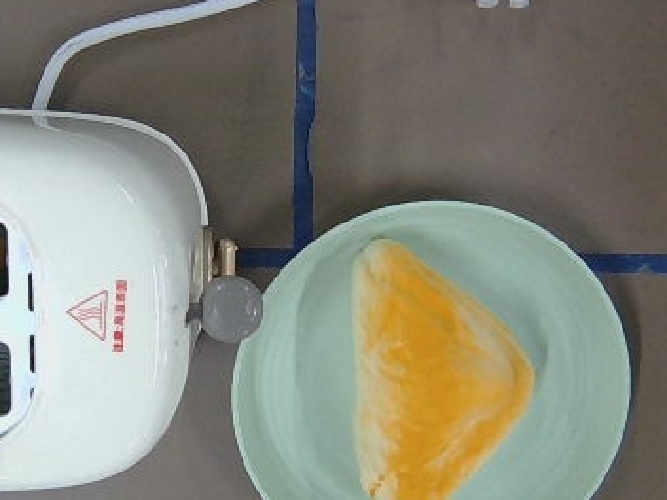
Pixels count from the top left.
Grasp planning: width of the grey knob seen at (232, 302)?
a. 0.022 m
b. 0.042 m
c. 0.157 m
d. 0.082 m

a

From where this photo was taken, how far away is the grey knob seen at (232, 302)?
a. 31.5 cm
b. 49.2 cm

a

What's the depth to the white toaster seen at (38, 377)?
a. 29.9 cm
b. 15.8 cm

a

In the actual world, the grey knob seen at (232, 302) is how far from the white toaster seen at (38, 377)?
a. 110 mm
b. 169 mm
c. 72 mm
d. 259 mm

c

